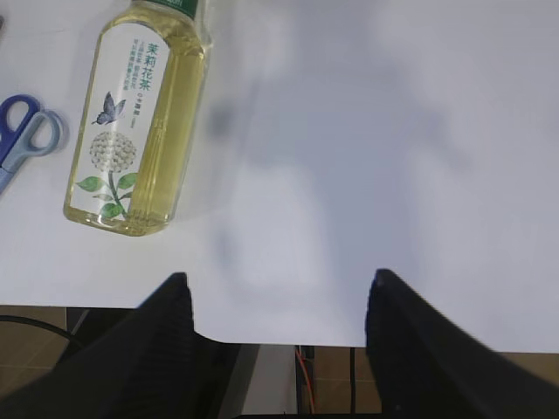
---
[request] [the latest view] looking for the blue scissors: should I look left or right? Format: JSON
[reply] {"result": "left"}
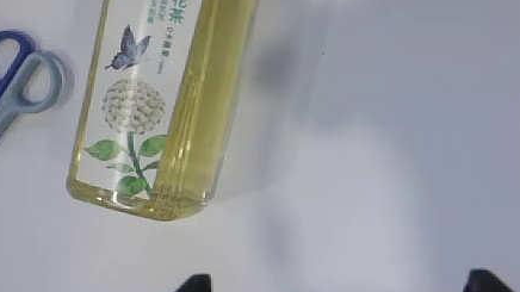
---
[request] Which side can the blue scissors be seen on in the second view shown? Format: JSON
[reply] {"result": "left"}
